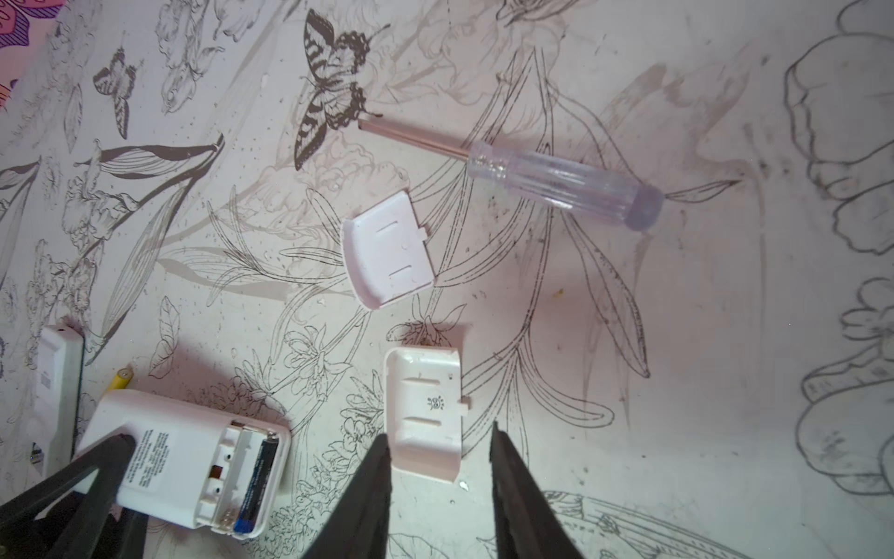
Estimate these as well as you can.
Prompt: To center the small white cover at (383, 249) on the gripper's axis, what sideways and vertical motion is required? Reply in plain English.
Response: The lateral and vertical move bringing the gripper in line with the small white cover at (383, 249) is 27 mm left and 23 mm up.

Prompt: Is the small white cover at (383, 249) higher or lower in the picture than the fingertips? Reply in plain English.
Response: In the picture, the small white cover at (383, 249) appears higher than the fingertips.

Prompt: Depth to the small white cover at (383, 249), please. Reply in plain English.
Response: The small white cover at (383, 249) sits 166 mm from the camera.

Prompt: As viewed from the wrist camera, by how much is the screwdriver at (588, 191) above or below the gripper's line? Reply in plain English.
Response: In the tool frame, the screwdriver at (588, 191)'s up/down displacement from the approach line is 59 mm up.

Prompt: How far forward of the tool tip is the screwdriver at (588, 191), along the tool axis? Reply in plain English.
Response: Along where the gripper points, the separation between its tips and the screwdriver at (588, 191) is 58 mm.

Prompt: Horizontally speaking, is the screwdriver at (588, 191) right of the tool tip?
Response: yep

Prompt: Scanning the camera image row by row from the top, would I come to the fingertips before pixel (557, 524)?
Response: Yep.

